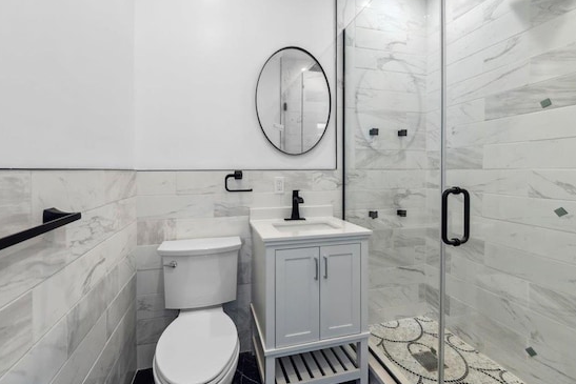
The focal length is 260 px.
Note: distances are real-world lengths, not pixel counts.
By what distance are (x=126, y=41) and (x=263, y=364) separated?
194cm

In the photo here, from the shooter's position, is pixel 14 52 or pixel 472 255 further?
pixel 472 255

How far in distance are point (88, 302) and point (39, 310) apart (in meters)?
0.31

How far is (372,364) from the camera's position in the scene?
5.11 feet

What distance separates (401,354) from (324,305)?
2.20ft

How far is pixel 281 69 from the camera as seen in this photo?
1744 millimetres

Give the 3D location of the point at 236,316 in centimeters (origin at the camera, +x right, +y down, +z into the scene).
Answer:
(-34, 80, 173)

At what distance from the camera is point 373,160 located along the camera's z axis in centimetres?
184

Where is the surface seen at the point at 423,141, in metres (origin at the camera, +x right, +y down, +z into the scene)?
(0.83, -0.32, 1.67)

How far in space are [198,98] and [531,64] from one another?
5.88ft

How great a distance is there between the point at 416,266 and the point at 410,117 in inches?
38.9

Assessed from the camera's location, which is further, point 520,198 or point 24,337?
point 520,198

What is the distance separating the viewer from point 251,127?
5.62 feet

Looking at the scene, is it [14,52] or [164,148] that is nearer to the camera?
[14,52]

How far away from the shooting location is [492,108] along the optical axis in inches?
59.9

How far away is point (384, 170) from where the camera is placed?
71.9 inches

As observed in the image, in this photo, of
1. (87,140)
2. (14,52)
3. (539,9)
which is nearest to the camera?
(14,52)

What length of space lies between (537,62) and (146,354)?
8.70 feet

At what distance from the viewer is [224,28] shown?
1.62 meters

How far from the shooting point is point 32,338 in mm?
679

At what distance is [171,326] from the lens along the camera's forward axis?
1292mm

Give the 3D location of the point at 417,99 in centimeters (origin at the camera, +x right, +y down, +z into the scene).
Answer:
(82, -60, 171)

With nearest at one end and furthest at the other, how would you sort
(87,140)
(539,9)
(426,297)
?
(87,140) → (539,9) → (426,297)
